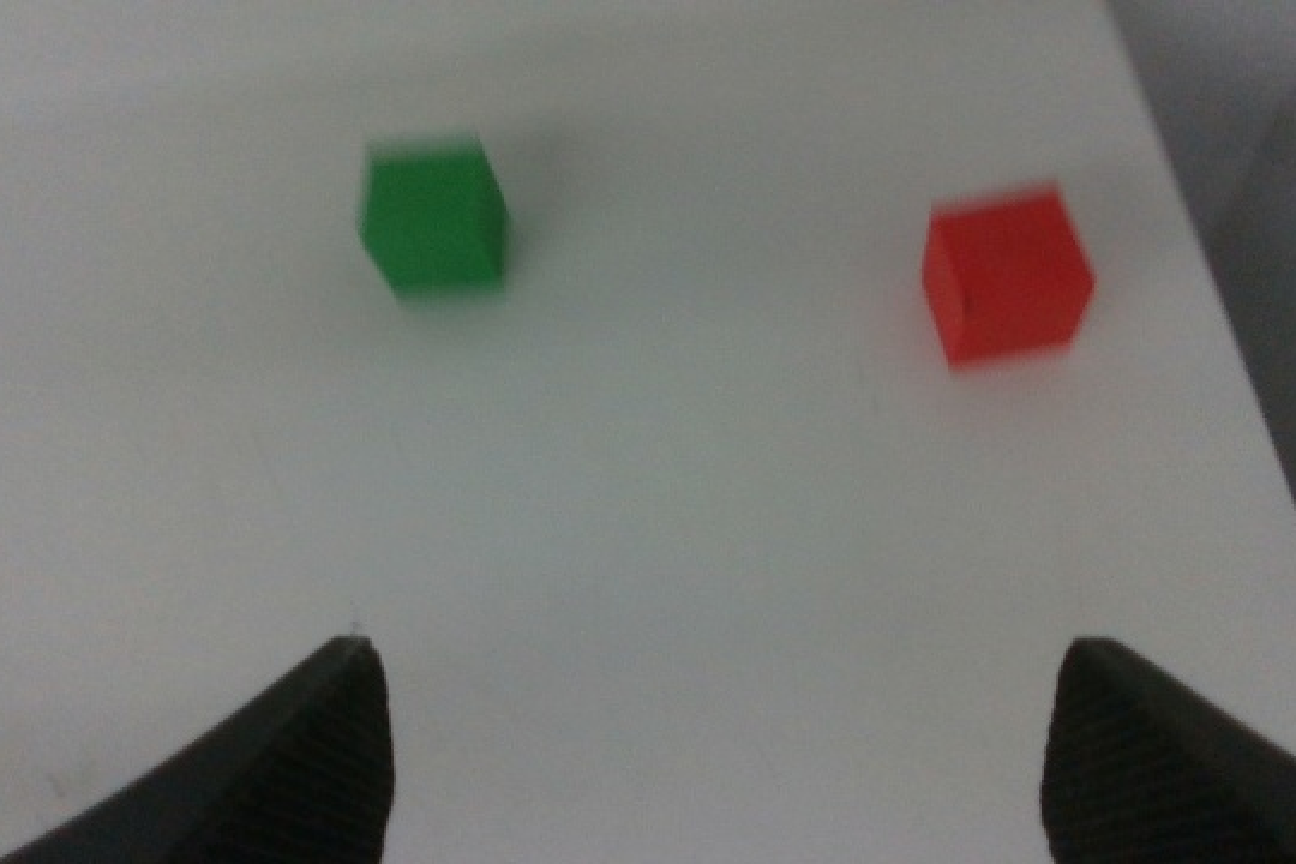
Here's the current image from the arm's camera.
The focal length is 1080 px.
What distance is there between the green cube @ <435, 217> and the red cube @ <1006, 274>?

0.245 metres

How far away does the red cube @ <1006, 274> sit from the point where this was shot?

0.428 metres

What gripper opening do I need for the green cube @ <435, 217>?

0.069 metres

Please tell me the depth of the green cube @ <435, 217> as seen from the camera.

0.484 metres

